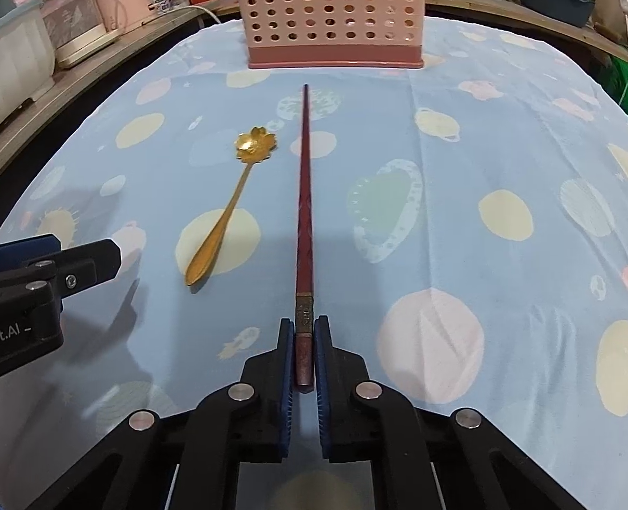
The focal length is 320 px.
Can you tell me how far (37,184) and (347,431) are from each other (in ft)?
1.196

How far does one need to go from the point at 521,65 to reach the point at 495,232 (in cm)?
30.1

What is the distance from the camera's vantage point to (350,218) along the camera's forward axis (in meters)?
0.161

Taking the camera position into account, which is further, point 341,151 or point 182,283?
point 341,151

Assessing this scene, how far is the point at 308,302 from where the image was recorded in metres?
0.133

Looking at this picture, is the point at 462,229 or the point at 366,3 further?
the point at 366,3

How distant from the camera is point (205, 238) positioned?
165 millimetres

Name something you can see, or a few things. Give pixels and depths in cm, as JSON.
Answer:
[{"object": "gold flower-bowl spoon", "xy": [228, 212], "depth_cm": 17.4}, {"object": "dark red chopstick", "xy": [305, 197], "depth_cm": 17.0}, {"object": "pink perforated utensil basket", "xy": [330, 10], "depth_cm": 24.0}]

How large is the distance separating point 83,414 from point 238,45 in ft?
1.419

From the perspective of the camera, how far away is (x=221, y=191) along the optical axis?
185 millimetres

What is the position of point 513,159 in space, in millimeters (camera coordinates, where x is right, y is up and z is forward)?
(132, 62, 176)

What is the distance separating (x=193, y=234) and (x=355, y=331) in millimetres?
101

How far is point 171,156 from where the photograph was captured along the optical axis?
8.51 inches

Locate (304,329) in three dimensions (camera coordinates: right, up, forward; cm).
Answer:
(-0.4, -2.9, 12.5)

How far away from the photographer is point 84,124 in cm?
29.7

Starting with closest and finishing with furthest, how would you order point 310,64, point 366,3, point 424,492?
point 424,492 → point 366,3 → point 310,64

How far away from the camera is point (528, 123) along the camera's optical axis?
0.198 m

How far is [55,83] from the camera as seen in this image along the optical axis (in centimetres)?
38.2
